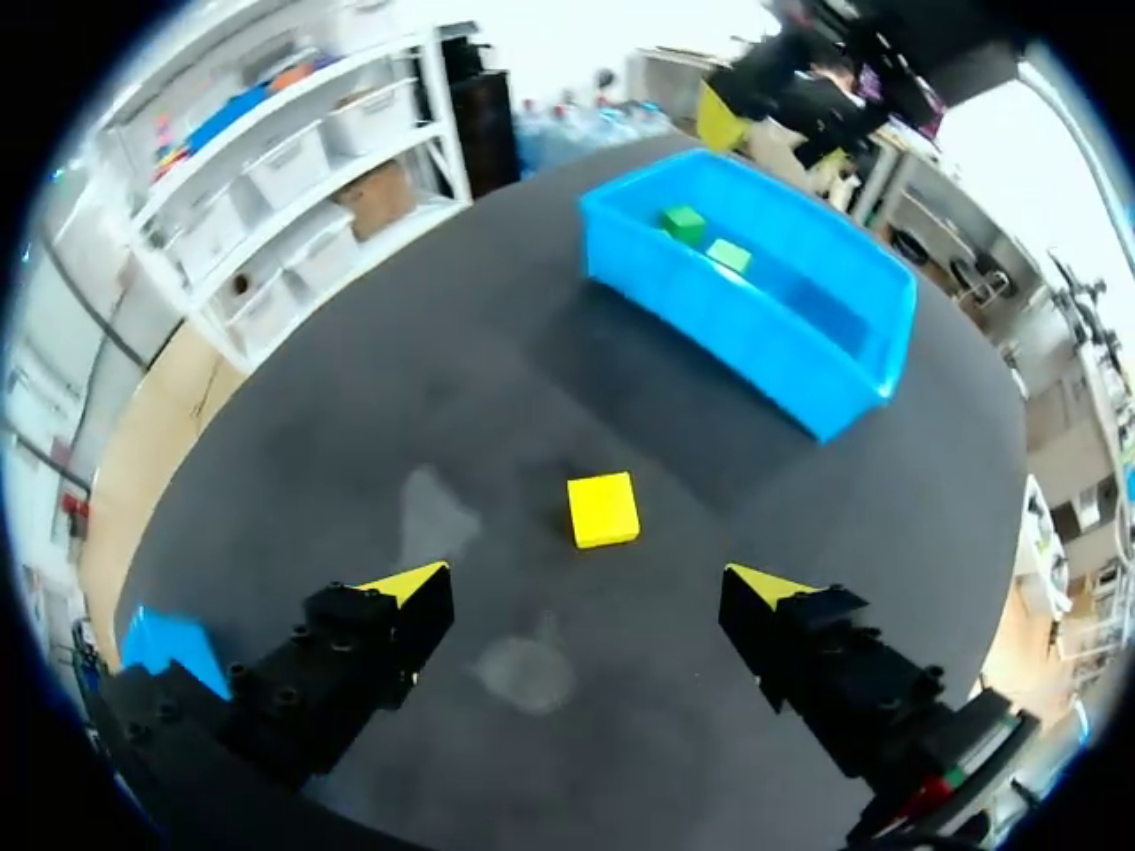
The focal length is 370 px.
Q1. Suppose the adjoining yellow cube seen at (605, 515) were placed in the small green cube seen at (683, 222)'s spot. Would it appear larger in the camera image than it does now?
A1. no

Q2. If this photo were turned upside down, which would then appear lower in it: the adjoining yellow cube seen at (605, 515) or the small green cube seen at (683, 222)?
A2. the small green cube

